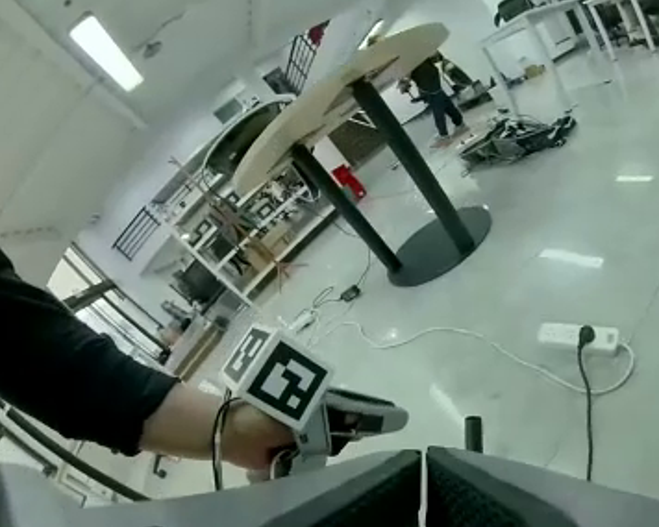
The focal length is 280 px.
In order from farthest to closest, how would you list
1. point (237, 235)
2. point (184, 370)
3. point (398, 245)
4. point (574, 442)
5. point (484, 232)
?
point (184, 370), point (237, 235), point (398, 245), point (484, 232), point (574, 442)

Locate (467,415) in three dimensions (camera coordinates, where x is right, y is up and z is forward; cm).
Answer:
(29.9, -34.7, 52.2)

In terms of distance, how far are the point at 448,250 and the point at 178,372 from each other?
4235 millimetres

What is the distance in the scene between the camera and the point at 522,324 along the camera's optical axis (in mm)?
585

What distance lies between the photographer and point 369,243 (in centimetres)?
133.0

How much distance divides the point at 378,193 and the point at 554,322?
304.1cm

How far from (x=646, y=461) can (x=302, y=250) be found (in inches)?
154.90

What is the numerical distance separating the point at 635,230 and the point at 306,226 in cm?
396.7

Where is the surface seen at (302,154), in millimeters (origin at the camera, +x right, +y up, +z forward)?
(-122, 449, 1195)

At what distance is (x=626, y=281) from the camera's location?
0.420m

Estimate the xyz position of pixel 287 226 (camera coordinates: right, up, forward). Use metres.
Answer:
(-0.571, 0.505, 4.032)

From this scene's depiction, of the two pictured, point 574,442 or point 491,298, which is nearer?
point 574,442

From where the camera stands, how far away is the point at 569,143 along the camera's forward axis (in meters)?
1.116

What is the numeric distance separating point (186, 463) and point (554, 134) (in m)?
3.140

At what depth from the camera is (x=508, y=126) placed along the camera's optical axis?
144.0 centimetres

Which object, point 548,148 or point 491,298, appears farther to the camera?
point 548,148

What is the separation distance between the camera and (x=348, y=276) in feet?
6.064

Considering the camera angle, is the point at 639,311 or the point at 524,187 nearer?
the point at 639,311

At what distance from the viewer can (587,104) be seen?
1.356 metres

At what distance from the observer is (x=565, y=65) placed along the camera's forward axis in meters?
2.974

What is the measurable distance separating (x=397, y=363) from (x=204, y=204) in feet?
12.235

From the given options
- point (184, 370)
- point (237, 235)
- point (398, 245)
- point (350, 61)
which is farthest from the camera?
point (184, 370)

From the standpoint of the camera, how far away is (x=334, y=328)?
1422 millimetres
